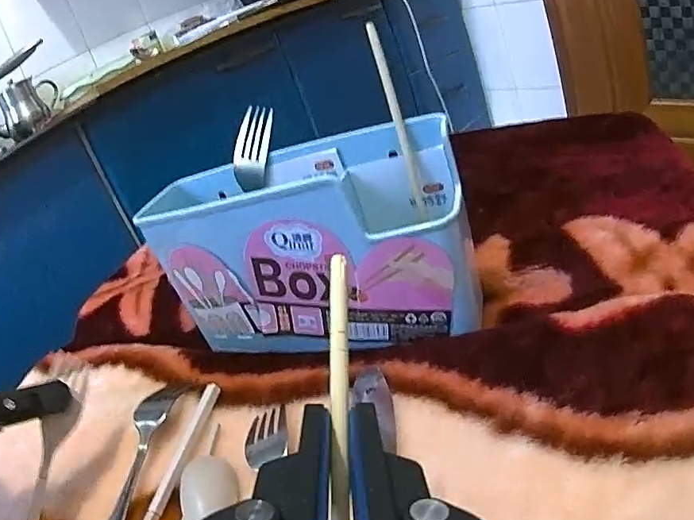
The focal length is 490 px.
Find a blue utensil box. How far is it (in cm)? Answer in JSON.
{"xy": [245, 257], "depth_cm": 26.4}
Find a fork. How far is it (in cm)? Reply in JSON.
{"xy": [267, 433], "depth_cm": 23.5}
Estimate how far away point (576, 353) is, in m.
0.21
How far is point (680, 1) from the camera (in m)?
0.85
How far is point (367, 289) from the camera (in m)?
0.26
